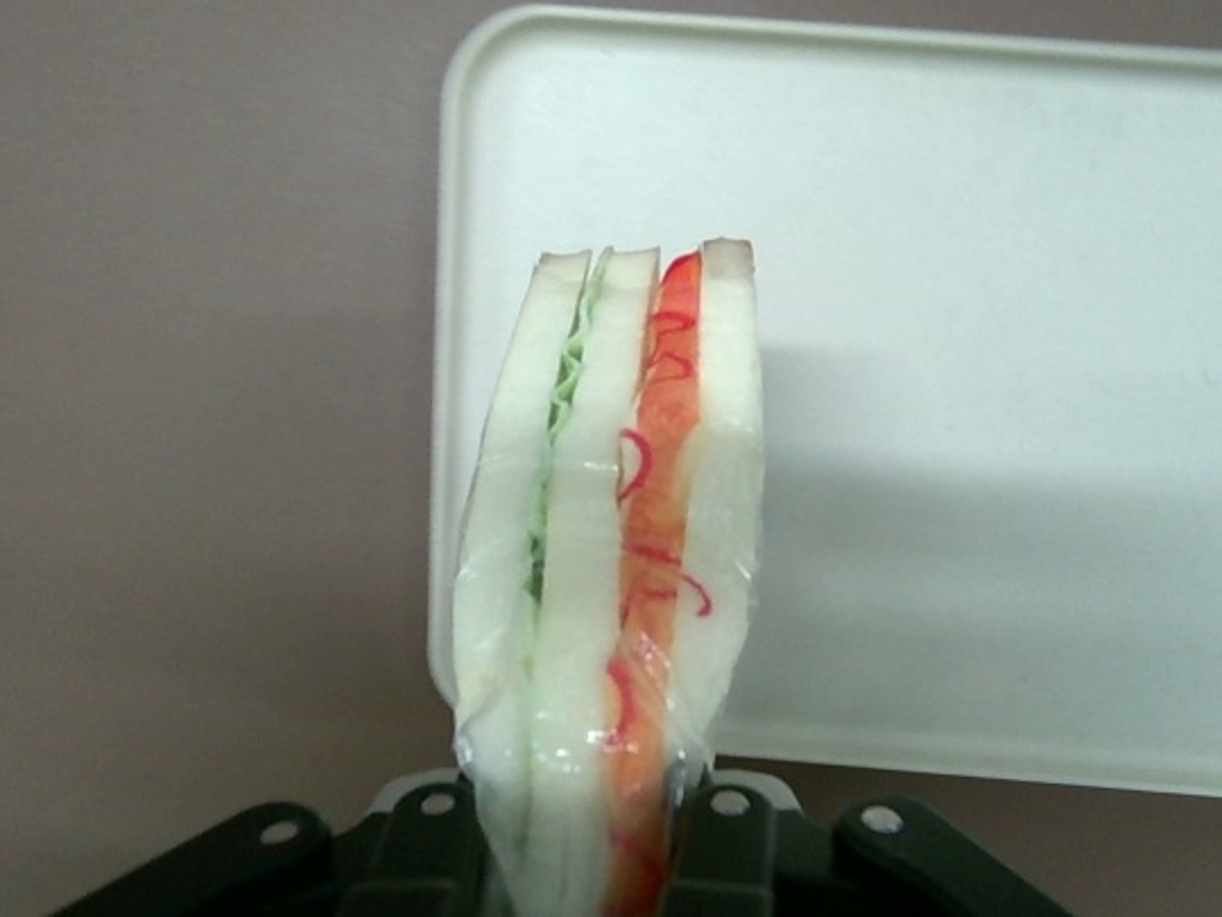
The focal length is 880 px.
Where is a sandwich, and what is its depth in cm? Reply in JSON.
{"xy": [612, 576], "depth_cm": 14.0}
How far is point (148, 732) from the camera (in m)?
0.362
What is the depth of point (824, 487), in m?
0.331
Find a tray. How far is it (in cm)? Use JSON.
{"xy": [1019, 395], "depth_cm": 32.2}
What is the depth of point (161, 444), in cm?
34.0
